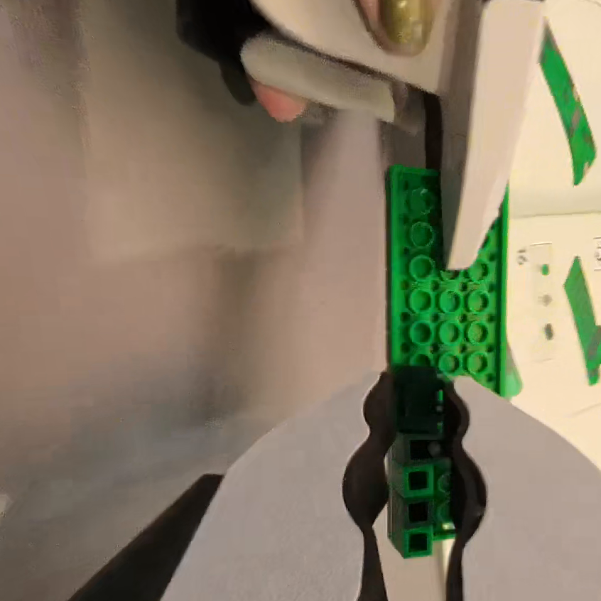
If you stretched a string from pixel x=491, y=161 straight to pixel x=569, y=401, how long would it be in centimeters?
19.1 cm

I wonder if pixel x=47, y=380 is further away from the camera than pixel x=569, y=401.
Nope

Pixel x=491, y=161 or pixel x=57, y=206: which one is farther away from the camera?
Pixel x=57, y=206

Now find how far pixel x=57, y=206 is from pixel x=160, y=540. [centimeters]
10.9 cm

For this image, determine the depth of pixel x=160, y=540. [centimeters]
8.2 cm

